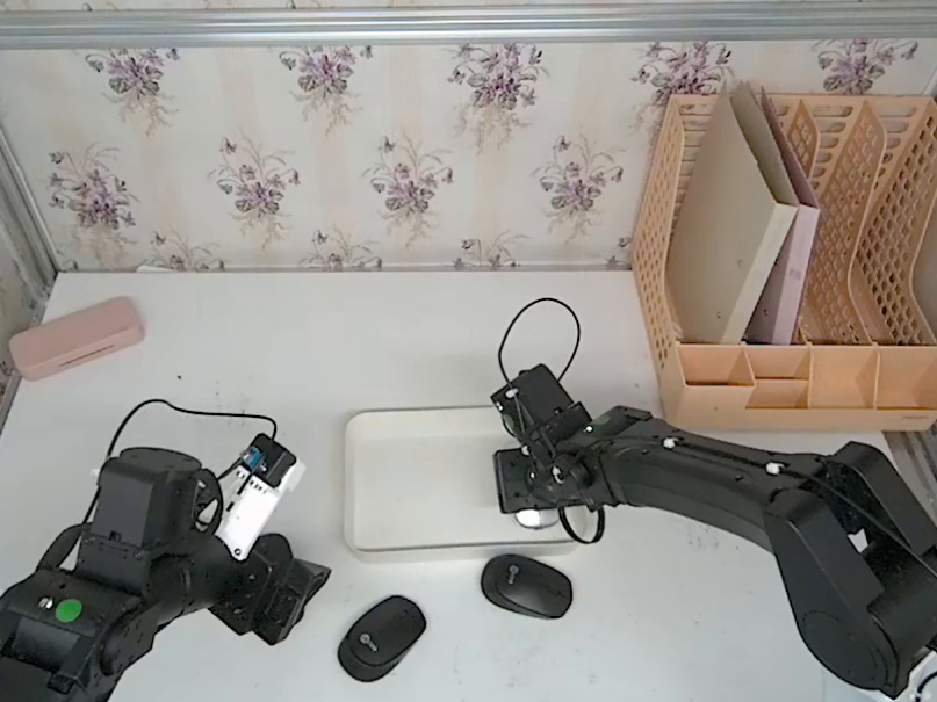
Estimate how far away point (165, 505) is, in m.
0.577
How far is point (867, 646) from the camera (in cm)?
49.6
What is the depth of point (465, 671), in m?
0.868
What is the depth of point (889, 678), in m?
0.498
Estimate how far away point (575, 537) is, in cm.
82.7
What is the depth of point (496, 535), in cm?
95.1
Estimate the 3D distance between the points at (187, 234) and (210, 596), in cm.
71.4
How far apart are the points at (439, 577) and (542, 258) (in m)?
0.529
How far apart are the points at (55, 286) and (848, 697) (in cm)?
109.1
